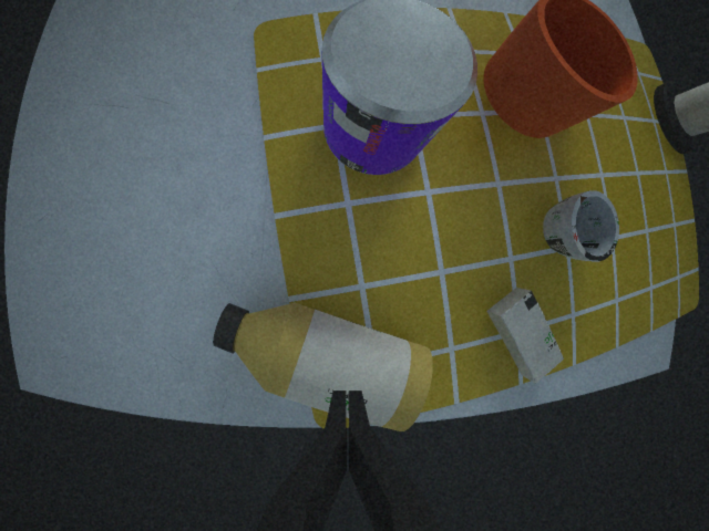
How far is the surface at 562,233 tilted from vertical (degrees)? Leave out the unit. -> 4
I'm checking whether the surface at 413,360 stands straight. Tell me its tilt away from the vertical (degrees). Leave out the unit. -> 38
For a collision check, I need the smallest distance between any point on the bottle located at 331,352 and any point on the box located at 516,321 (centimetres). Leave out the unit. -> 6
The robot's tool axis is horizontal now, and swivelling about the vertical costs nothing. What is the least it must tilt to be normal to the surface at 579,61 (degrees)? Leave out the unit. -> 1
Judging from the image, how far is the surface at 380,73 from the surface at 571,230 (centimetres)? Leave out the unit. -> 17
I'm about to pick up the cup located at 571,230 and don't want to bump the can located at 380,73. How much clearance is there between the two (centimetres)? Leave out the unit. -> 11
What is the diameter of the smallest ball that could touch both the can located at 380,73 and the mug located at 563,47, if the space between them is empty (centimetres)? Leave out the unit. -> 6
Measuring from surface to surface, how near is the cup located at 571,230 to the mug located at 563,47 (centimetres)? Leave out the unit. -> 5
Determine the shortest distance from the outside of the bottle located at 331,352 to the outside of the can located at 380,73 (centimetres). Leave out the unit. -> 10
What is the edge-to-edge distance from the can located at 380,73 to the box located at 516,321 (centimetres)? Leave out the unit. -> 13
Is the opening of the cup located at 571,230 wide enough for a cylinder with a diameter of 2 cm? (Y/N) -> Y
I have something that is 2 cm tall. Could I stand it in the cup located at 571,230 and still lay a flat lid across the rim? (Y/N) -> Y
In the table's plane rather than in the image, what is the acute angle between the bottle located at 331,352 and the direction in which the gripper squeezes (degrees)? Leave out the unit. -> 20
